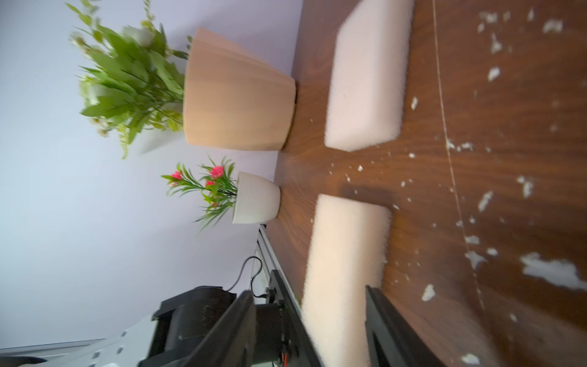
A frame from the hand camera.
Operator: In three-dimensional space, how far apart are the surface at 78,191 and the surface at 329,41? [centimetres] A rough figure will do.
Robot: About 59 centimetres.
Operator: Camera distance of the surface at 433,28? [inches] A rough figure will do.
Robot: About 6 inches.
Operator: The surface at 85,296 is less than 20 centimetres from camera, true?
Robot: No.
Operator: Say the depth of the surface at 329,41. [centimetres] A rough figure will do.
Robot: About 32 centimetres.
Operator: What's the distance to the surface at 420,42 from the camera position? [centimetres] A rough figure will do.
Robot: About 16 centimetres.
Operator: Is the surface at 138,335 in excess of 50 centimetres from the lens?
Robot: No.
